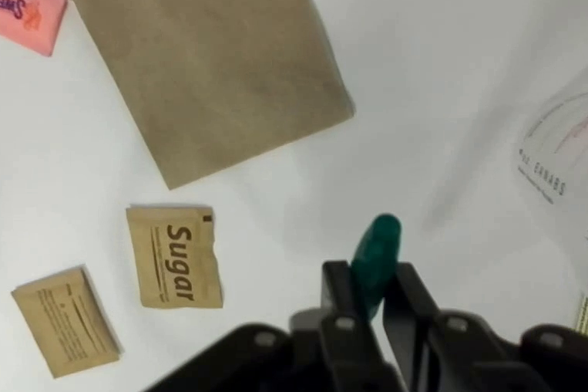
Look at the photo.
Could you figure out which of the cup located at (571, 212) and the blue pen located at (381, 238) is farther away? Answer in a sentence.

Between the cup located at (571, 212) and the blue pen located at (381, 238), the greater distance from the camera belongs to the cup.

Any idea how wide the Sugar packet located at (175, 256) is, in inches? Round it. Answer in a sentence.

The real-world width of the Sugar packet located at (175, 256) is close to 2 in.

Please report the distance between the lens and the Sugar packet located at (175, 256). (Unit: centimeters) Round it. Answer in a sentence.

Measured from the camera, the Sugar packet located at (175, 256) is 32 cm away.

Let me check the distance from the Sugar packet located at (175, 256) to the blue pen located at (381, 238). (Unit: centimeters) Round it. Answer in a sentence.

A string stretched from the Sugar packet located at (175, 256) to the blue pen located at (381, 238) would measure 18 cm.

